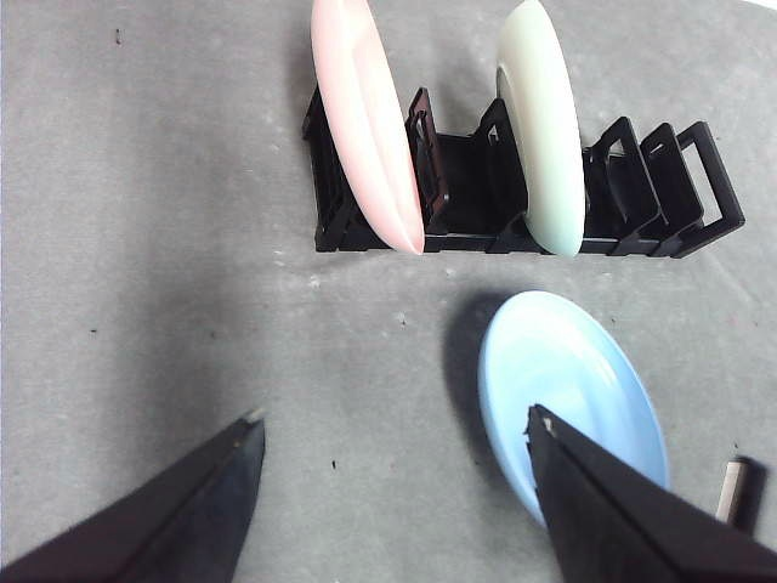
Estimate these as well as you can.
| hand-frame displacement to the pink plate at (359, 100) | Left by 23 mm; up by 63 mm; forward by 225 mm. |
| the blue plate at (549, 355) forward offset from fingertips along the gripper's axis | 319 mm. |
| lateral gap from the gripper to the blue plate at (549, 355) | Right by 129 mm. |
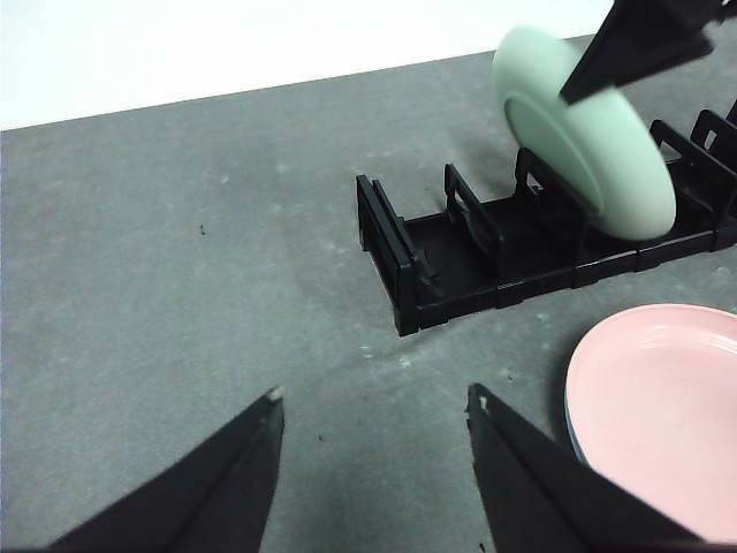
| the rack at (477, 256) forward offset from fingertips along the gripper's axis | 339 mm. |
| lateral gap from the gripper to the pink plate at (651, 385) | Right by 193 mm. |
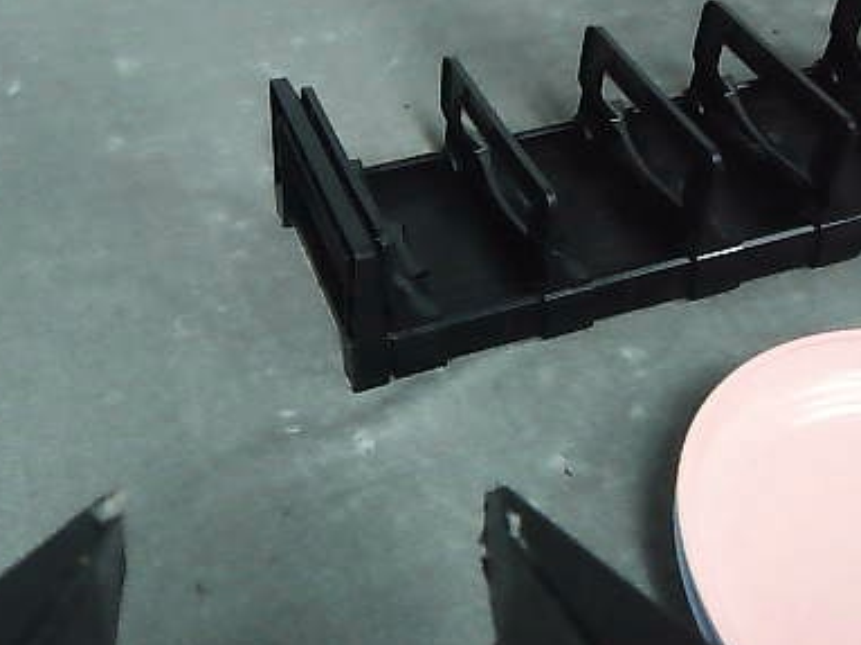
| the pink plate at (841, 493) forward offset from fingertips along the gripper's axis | 217 mm. |
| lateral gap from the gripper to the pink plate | Right by 193 mm. |
